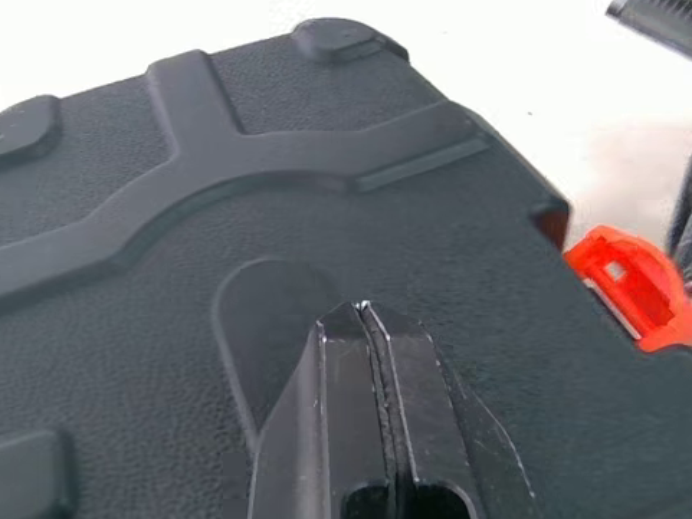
1. Quick one: depth of the ribbed lid @ (143, 235)?
12.7 centimetres
2. Which of the spot at (568, 269) and the spot at (440, 387) is at the greater distance from the camera?
the spot at (568, 269)
3. If you stretched a string from the ribbed lid @ (143, 235) straight to the spot at (514, 388), how long would it be?
8.5 centimetres
